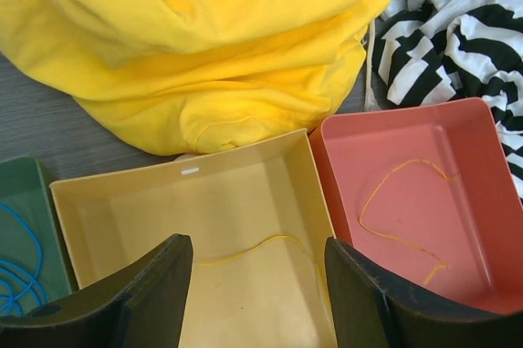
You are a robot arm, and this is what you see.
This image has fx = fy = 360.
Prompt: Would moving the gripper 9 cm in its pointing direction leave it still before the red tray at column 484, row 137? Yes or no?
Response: Yes

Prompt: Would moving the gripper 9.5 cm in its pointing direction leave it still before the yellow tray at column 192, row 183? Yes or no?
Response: Yes

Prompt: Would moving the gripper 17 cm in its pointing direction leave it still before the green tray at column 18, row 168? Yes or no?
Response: No

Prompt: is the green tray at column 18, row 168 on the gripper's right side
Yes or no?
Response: No

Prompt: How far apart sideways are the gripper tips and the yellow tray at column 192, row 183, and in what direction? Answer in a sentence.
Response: I need to move sideways to line up with the yellow tray at column 192, row 183, and the move is 0.059 m to the left.

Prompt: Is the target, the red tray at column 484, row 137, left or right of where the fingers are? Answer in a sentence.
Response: To center on the red tray at column 484, row 137, the arm must translate right.

